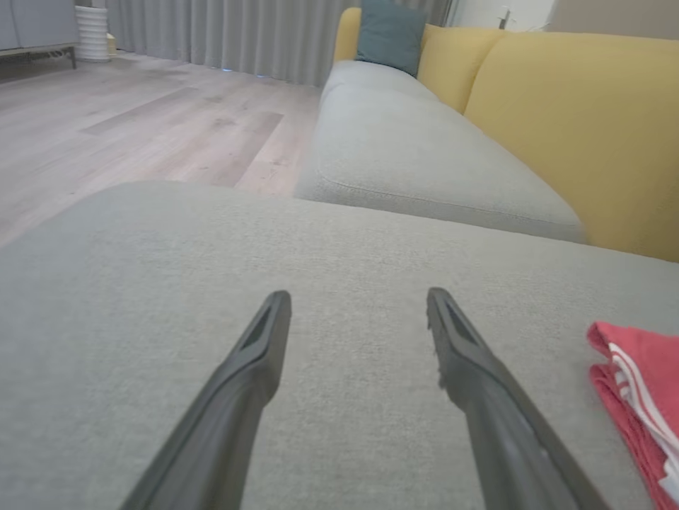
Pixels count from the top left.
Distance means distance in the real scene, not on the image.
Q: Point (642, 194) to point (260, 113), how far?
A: 2.08m
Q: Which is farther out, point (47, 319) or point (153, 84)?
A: point (153, 84)
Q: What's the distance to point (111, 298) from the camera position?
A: 0.24m
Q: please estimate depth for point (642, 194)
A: 0.58m
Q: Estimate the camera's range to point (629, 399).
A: 0.20m
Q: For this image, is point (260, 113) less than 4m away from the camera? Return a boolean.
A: true
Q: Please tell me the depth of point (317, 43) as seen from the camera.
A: 3.31m
